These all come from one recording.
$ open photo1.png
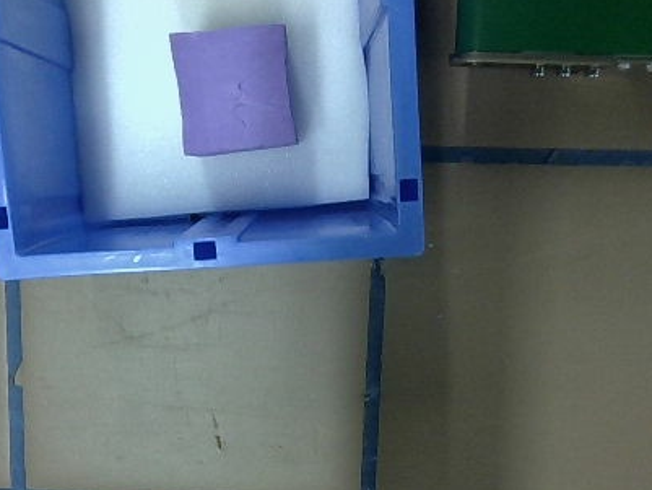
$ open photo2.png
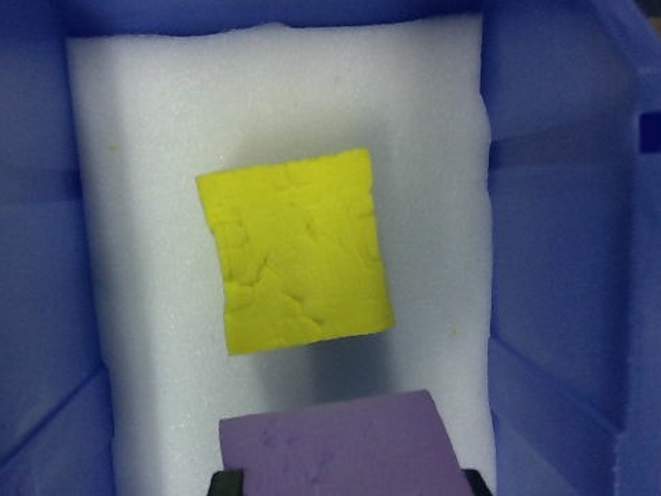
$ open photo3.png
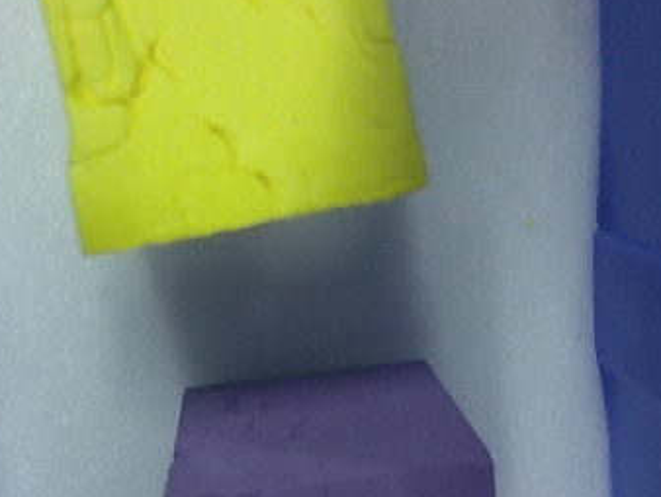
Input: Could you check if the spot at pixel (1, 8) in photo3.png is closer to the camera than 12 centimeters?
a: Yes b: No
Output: b
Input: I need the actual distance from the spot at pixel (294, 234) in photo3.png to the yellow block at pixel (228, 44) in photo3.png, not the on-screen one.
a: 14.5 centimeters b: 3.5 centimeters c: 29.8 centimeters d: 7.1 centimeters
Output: d
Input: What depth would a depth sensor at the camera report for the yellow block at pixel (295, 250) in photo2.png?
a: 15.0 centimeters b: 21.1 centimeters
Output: b
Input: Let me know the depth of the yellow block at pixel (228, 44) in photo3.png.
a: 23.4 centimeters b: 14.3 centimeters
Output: b
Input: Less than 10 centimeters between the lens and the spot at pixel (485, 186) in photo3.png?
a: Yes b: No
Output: b
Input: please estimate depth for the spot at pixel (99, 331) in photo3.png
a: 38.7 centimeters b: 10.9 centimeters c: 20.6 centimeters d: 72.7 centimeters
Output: c
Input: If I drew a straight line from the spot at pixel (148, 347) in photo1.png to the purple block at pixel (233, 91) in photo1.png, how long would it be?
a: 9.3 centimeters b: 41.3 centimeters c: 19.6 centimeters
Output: c
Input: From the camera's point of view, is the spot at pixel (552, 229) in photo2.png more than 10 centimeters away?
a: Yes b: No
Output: a
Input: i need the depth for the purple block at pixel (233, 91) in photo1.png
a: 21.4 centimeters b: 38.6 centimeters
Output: b
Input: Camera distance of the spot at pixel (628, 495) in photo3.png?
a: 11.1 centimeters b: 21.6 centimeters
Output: b
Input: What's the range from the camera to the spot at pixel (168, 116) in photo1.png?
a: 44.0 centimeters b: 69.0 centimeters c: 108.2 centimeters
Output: a
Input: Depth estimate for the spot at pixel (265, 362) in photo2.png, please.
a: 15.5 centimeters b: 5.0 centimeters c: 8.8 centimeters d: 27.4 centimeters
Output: d
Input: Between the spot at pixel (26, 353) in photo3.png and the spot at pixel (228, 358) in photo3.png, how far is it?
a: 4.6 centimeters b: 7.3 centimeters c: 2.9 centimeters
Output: a
